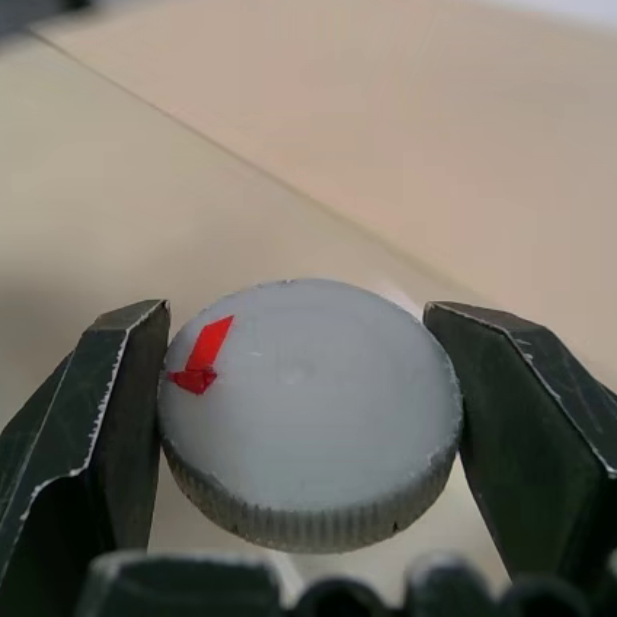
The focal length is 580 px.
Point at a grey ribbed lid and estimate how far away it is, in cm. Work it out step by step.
Position in the image: (316, 446)
Endpoints: (159, 415), (460, 415)
Apparent size = 460 − 159 = 301 px
Real size ≈ 4.3 cm
Depth = focal length × real size / apparent size = 580 × 4.3 / 301 = 8.3 cm
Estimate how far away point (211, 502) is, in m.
0.077
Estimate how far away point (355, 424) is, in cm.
7.9
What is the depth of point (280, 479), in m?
0.074
